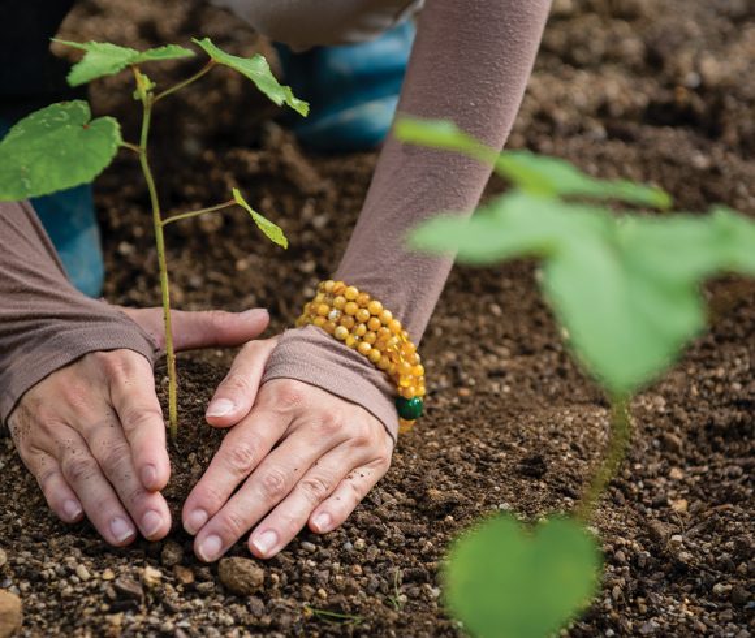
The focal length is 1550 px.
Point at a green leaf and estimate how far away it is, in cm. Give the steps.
Position in the image: (527, 167)
Endpoints: (395, 128), (668, 206)
Apparent size = √((668 − 395)² + (206 − 128)²) = 284 px
Real size ≈ 9.3 cm
Depth = focal length × real size ÷ apparent size = 1550 × 9.3 ÷ 284 = 50.8 cm
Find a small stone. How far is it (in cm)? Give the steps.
Position in the image: (241, 576)
Endpoints: (218, 565), (262, 583)
Apparent size = √((262 − 218)² + (583 − 565)²) = 48 px
Real size ≈ 2.1 cm
Depth = focal length × real size ÷ apparent size = 1550 × 2.1 ÷ 48 = 67.8 cm
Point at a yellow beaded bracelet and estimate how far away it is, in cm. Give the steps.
Position in the image: (371, 340)
Endpoints: (320, 283), (423, 406)
Apparent size = √((423 − 320)² + (406 − 283)²) = 160 px
Real size ≈ 7.8 cm
Depth = focal length × real size ÷ apparent size = 1550 × 7.8 ÷ 160 = 75.6 cm
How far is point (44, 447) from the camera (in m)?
0.72
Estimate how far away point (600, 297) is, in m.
0.47
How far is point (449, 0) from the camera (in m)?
0.77
